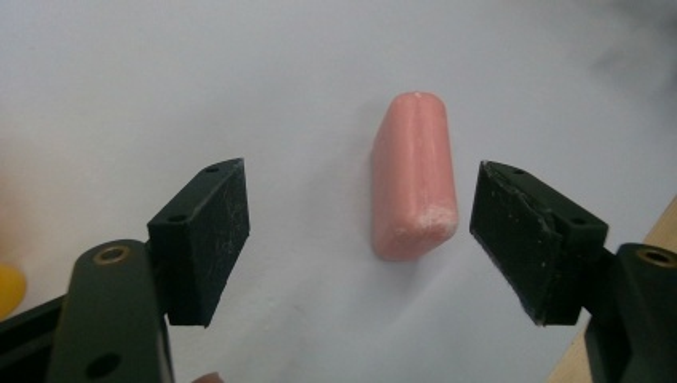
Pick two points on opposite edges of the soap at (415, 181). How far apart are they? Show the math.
Physical span ~ 8.1 cm
Opposite edges: (415, 93), (415, 257)
Span in the image = 257 - 93 = 164 px
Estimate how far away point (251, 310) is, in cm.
17.1
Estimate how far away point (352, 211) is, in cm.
19.8
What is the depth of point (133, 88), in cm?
21.6
